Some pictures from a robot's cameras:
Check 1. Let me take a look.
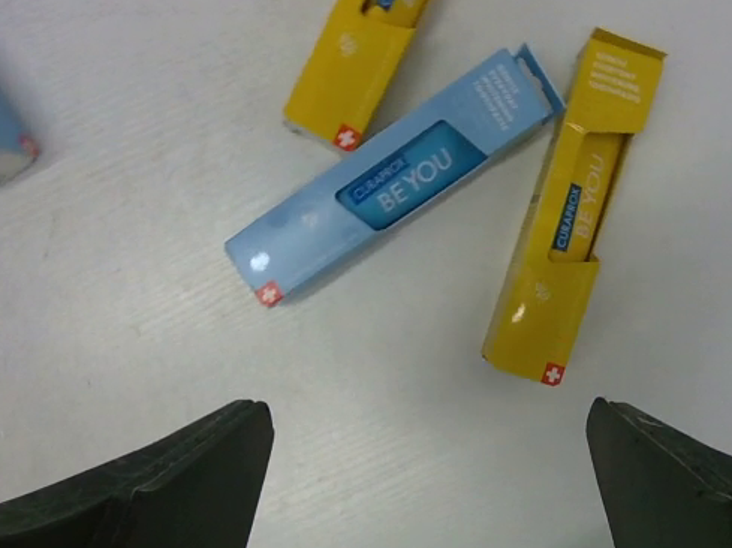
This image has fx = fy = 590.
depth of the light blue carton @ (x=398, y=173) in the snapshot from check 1 Maybe 0.275 m.
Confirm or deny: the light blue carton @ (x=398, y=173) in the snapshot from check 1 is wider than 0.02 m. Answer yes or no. yes
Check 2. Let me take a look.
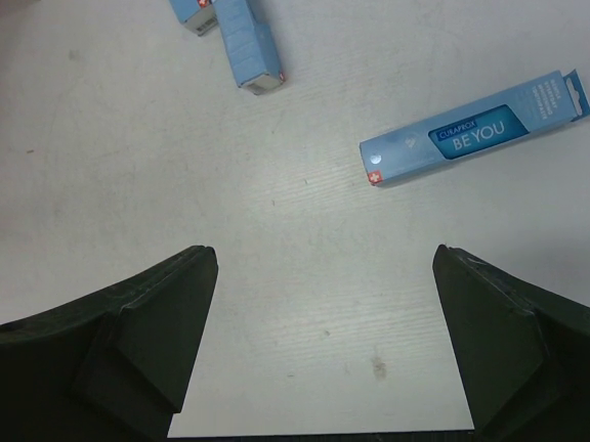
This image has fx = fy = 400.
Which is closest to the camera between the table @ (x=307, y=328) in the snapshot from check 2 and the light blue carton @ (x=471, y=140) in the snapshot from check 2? The nearer one is the light blue carton.
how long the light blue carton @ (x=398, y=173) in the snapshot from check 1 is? Estimated 0.171 m.
